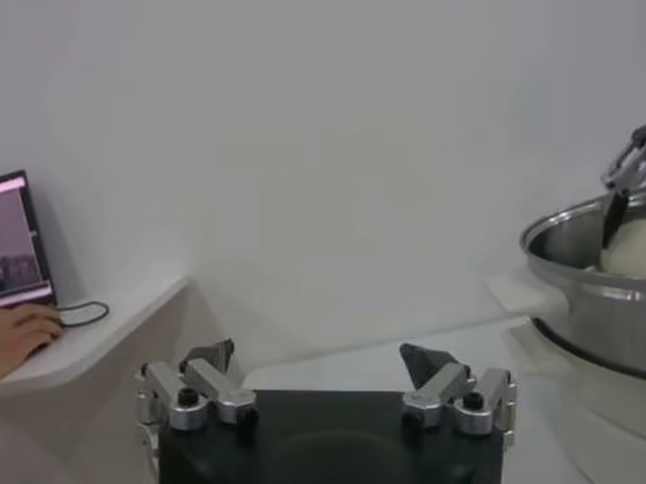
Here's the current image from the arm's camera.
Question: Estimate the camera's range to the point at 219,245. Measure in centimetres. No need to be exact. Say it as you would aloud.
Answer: seventy-six centimetres

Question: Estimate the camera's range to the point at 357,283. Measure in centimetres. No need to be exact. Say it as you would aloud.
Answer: seventy-five centimetres

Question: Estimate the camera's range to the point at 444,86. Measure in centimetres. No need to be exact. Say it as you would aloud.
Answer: sixty-eight centimetres

